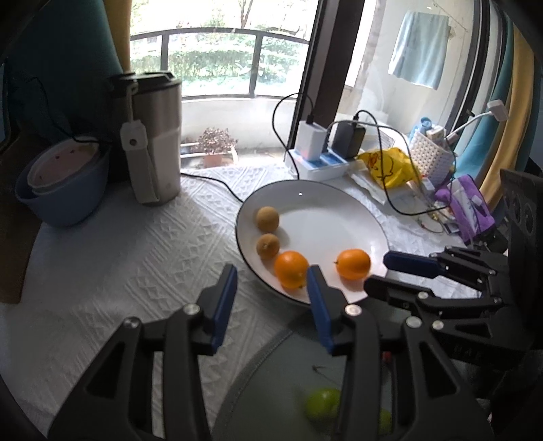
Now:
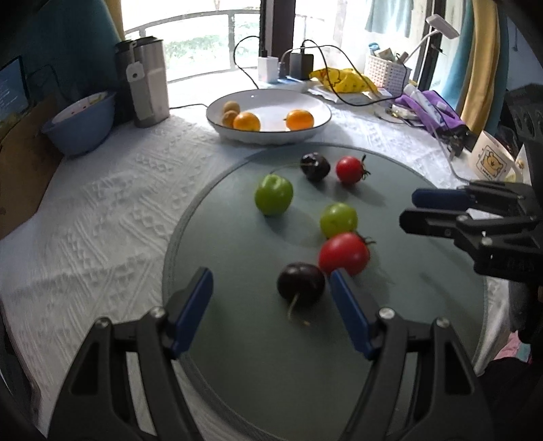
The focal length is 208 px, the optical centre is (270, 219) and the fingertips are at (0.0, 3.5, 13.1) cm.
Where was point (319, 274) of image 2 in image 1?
out of view
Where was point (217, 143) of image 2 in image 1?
[249, 283]
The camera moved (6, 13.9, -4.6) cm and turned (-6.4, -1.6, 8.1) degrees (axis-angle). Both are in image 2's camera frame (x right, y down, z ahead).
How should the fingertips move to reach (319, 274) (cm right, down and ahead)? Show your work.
Same point in image 1: out of view, so can't triangulate
Estimated depth ≈ 11.7 cm
Right of the camera ≈ 2.9 cm
Down from the camera ≈ 3.3 cm
From the fingertips = (right, down, depth) - fingertips = (2.9, 3.3, 11.7) - (0.0, 3.5, 13.1) = (2.9, -0.2, -1.4) cm
Would the fingertips close on that exact spot? maybe
